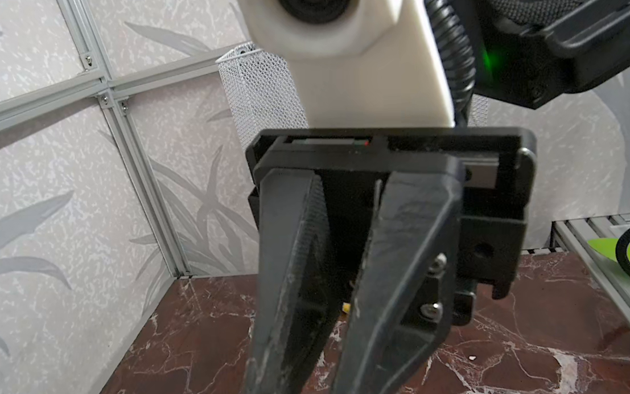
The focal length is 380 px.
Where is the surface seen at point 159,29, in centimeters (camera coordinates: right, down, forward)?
(-26.5, -26.2, 64.2)

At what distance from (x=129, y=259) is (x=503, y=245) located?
2.310 ft

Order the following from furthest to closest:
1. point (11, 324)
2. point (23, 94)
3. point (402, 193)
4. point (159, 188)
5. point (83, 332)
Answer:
point (159, 188) > point (83, 332) > point (23, 94) > point (11, 324) > point (402, 193)

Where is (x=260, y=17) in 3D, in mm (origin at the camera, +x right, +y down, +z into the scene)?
(-15, -43, 101)

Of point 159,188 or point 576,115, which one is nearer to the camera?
point 576,115

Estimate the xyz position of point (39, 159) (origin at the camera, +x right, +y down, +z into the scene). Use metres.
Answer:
(-0.416, -0.053, 0.539)

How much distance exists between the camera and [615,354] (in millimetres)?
462

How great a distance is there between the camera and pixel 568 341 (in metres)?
0.488

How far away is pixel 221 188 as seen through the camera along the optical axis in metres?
0.751

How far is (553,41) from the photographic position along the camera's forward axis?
17.9cm

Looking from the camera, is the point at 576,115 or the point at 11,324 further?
the point at 576,115

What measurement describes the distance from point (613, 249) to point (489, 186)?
603 mm

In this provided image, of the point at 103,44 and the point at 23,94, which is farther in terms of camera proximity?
the point at 103,44

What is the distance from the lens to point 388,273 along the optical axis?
0.352ft

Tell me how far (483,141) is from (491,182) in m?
0.013

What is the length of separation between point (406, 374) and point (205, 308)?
1.963ft

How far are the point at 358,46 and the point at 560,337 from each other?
0.523 metres

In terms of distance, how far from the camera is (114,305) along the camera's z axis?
0.641m

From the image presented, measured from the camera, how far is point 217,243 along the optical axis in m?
0.805

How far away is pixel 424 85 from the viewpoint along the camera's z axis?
0.125m

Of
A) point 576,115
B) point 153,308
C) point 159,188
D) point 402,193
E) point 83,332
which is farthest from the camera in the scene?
point 159,188

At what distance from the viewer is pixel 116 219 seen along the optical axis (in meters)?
0.678
